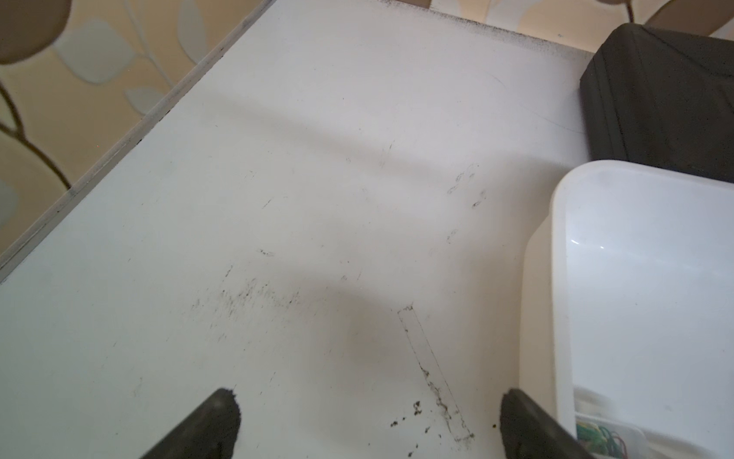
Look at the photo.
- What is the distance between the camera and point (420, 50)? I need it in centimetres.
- 36.3 centimeters
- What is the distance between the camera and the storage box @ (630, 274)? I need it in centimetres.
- 22.3 centimeters
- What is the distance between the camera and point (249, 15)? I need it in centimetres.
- 45.3 centimeters
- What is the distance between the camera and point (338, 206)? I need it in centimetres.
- 25.3 centimeters
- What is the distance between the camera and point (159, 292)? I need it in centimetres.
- 21.5 centimeters
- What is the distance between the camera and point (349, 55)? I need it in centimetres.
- 35.6 centimeters
